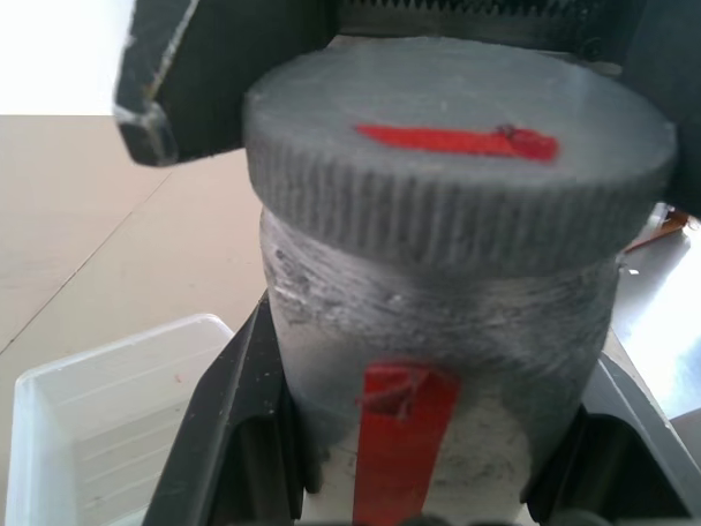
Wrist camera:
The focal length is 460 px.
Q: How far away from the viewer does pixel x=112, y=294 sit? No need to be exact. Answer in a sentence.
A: Measured from the camera, pixel x=112, y=294 is 35 centimetres away.
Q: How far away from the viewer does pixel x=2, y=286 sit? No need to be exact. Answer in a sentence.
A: Measured from the camera, pixel x=2, y=286 is 36 centimetres away.
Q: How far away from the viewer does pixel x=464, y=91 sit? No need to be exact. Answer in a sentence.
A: Measured from the camera, pixel x=464, y=91 is 6 centimetres away.
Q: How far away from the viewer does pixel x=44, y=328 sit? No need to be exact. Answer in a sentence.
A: Measured from the camera, pixel x=44, y=328 is 32 centimetres away.
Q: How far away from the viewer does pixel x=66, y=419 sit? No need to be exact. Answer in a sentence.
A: Measured from the camera, pixel x=66, y=419 is 23 centimetres away.
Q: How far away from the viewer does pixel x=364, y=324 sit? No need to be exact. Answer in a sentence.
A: Measured from the camera, pixel x=364, y=324 is 6 centimetres away.
